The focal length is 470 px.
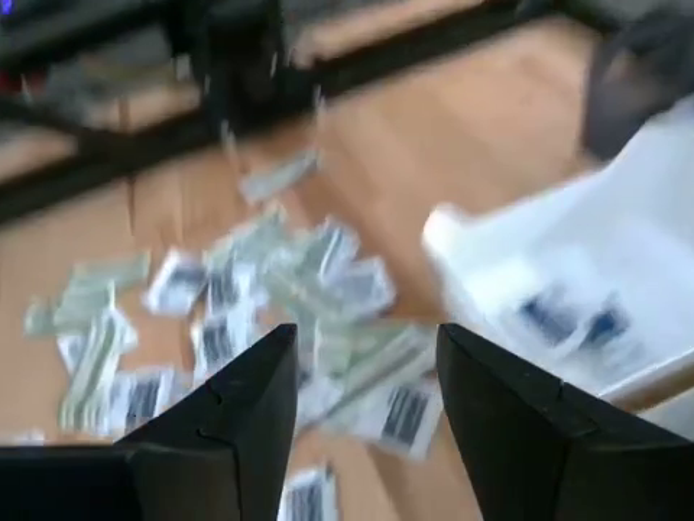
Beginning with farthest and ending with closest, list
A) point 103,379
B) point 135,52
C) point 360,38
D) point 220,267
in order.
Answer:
1. point 135,52
2. point 360,38
3. point 220,267
4. point 103,379

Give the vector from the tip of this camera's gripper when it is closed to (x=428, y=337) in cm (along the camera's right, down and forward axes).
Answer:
(4.9, 3.5, 21.5)

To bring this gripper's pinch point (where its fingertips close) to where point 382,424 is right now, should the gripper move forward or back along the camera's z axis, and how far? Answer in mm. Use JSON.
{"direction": "forward", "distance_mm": 185}

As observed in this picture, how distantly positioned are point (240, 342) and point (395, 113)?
0.296 meters

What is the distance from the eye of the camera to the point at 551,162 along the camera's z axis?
0.419 meters

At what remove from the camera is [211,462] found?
50 mm

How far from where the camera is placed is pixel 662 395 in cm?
22.8

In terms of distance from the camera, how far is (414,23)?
0.596 meters

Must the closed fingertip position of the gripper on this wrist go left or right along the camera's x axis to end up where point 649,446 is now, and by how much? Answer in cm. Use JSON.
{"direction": "right", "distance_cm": 2.4}

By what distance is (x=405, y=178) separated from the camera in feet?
1.431

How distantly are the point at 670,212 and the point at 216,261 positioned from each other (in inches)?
13.84

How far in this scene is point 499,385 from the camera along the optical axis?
0.249 feet

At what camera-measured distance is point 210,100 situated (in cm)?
50.0

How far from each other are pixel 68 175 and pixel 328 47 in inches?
13.89

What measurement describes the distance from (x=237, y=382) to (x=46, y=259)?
1.515 feet

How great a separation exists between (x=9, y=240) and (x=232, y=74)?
0.289 meters

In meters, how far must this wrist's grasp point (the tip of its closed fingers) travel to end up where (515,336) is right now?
0.232

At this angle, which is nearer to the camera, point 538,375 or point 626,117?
point 538,375

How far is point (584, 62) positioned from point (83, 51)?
0.688 m

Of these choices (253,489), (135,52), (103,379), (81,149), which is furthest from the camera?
(135,52)

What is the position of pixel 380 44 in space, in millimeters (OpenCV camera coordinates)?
(41, -265, 575)

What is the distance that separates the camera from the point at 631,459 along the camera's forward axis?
49mm

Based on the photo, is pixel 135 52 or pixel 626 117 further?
pixel 135 52

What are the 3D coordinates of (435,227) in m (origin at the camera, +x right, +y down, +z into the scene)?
(0.054, -0.020, 0.291)

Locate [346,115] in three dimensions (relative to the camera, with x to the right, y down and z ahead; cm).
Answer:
(-0.1, -15.9, 51.4)

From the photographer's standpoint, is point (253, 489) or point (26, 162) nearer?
point (253, 489)

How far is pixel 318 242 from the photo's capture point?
15.76 inches
